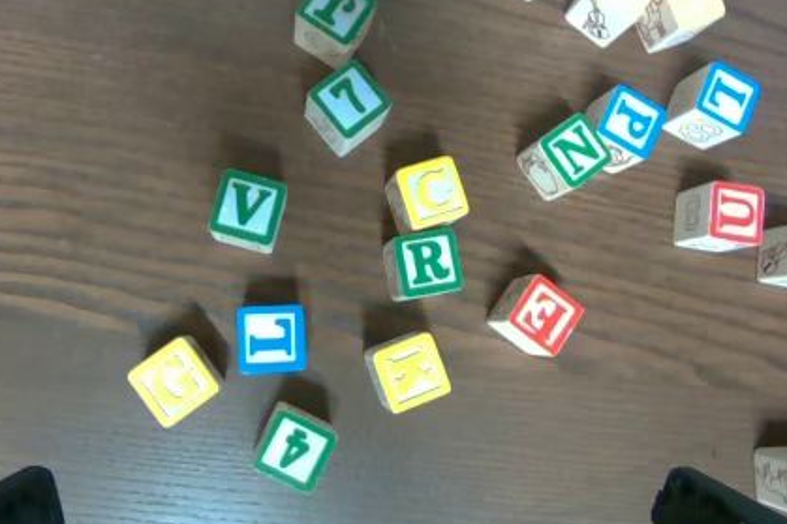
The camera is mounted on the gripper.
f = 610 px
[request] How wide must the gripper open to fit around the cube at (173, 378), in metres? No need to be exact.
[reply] 0.03 metres
